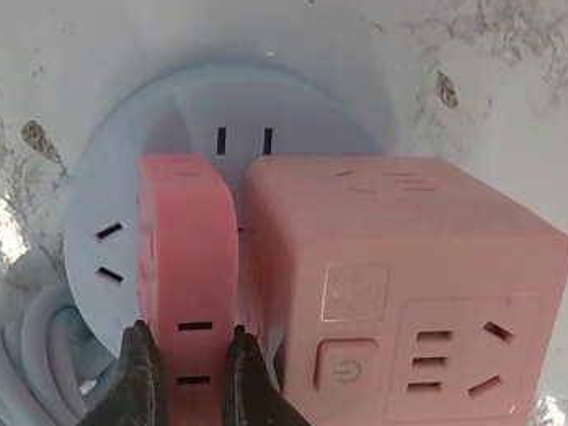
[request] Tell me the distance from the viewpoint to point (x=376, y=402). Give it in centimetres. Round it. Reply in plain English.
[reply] From the viewpoint of this photo, point (x=376, y=402) is 14 centimetres away.
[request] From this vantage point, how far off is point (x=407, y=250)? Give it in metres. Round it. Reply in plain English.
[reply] Looking through the camera, point (x=407, y=250) is about 0.13 metres away.
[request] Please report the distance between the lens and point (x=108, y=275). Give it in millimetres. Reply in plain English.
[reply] Point (x=108, y=275) sits 180 millimetres from the camera.
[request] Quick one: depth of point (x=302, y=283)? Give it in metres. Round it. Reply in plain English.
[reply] The depth of point (x=302, y=283) is 0.13 metres.
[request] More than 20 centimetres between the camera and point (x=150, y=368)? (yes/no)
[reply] No
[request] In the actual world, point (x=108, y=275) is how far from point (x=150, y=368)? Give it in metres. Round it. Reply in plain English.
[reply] The segment joining point (x=108, y=275) and point (x=150, y=368) has a length of 0.07 metres.
